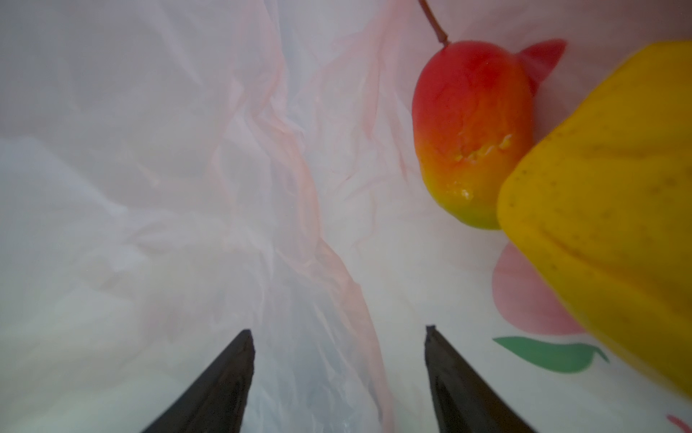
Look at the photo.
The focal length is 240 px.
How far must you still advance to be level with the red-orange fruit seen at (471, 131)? 34mm
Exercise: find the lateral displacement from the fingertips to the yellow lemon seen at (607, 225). 56mm right
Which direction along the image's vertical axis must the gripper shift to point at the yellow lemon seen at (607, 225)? up
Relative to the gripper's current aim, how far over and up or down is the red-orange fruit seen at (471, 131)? 51mm right / 71mm up
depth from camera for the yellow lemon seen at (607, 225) 50mm
